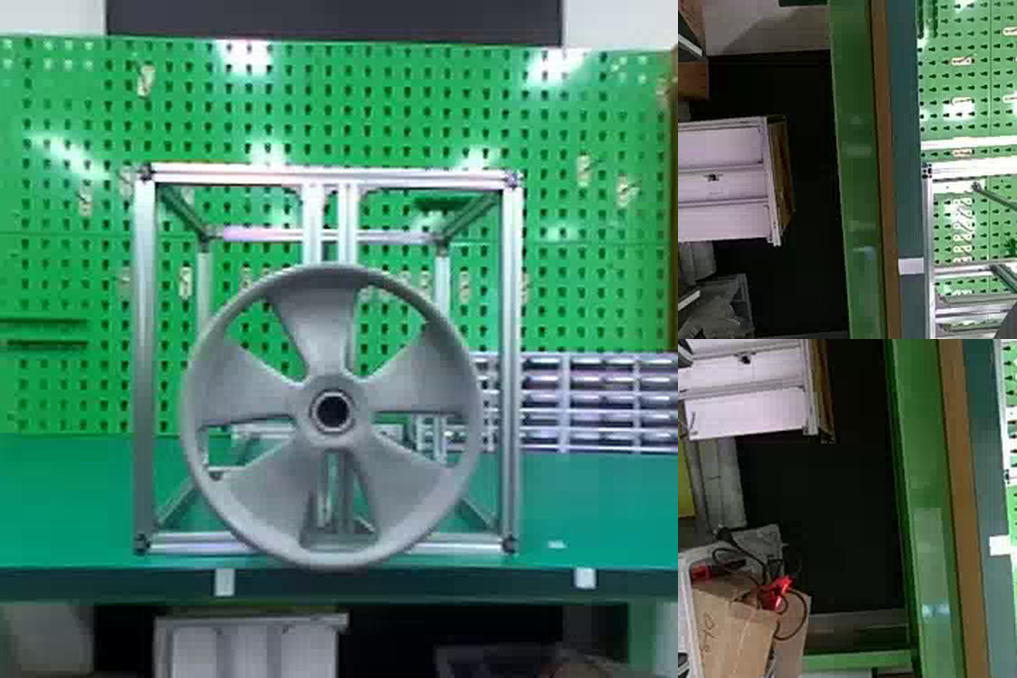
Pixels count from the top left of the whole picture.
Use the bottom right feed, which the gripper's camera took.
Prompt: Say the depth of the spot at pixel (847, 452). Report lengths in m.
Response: ~1.27 m.

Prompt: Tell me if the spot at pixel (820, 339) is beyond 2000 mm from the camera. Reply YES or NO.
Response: NO.

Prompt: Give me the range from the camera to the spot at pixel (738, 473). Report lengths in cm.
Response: ~126 cm.

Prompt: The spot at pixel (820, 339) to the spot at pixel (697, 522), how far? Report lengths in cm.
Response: ~73 cm.

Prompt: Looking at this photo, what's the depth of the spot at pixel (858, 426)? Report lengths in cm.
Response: ~127 cm.

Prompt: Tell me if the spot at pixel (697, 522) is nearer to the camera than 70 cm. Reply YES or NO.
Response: NO.

